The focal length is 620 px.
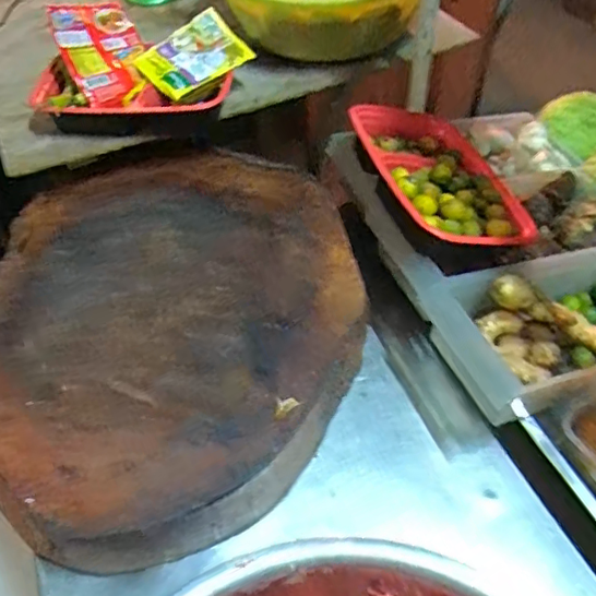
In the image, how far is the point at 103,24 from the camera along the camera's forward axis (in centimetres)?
71.8

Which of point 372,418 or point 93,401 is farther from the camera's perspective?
point 372,418

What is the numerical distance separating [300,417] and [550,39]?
4.626 ft

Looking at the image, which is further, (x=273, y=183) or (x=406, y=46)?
(x=406, y=46)

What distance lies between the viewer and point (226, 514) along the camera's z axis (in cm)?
50.9

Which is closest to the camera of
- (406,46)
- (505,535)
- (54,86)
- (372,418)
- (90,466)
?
(90,466)

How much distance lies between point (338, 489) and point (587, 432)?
0.764ft

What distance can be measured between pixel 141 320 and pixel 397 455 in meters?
0.282

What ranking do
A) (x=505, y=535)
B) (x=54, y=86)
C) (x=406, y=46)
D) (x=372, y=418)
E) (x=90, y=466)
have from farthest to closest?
(x=406, y=46) > (x=54, y=86) > (x=372, y=418) > (x=505, y=535) > (x=90, y=466)

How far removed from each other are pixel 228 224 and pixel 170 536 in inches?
12.64

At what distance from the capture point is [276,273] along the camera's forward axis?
623 mm

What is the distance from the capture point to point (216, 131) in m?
0.735

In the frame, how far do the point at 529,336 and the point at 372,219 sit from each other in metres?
0.194

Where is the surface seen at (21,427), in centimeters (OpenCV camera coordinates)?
(-23.3, 10.9, 51.9)

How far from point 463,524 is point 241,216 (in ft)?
1.244

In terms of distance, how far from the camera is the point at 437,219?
0.577 m

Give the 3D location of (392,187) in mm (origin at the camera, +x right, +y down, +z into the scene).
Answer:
(92, -107, 598)

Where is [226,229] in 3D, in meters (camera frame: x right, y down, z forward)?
(-0.077, -0.073, 0.662)

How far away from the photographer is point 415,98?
758 millimetres

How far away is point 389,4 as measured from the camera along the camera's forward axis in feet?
2.325

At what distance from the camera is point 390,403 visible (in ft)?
2.110

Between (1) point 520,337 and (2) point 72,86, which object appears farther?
(2) point 72,86

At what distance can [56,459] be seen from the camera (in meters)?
0.502
